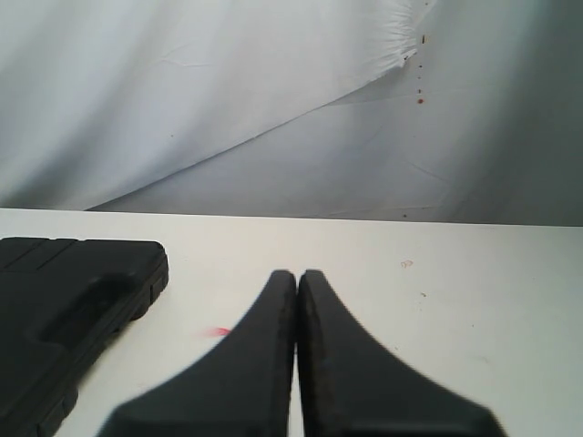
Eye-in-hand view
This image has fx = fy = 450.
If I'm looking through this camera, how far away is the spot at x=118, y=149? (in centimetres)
101.0 cm

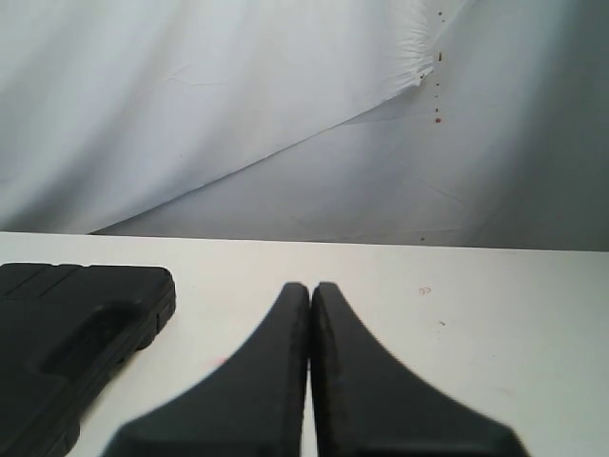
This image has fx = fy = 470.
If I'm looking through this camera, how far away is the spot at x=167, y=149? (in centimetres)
98.1 cm

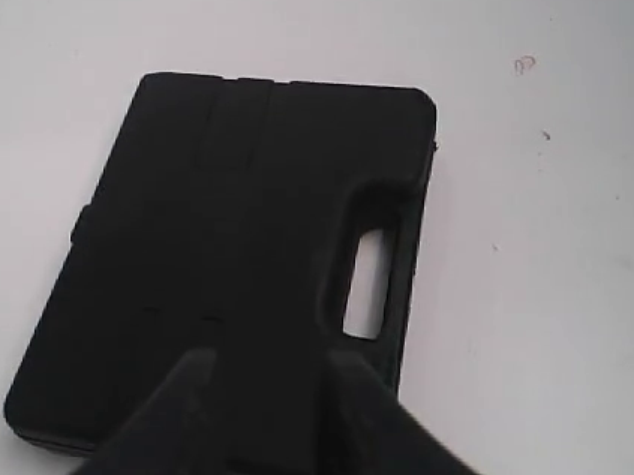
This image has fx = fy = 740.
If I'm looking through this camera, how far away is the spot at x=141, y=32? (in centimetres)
64.3 cm

